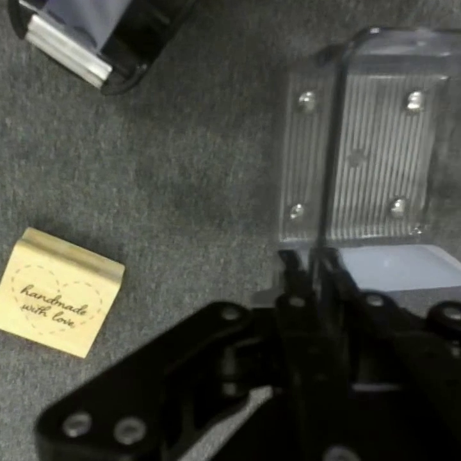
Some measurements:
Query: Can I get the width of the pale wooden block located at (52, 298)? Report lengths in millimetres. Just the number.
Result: 55
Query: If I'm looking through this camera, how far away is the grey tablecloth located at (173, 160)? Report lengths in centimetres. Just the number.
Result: 23
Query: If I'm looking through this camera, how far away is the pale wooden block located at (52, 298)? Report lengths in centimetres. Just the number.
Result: 24
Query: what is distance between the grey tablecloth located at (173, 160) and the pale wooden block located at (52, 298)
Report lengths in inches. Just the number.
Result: 4
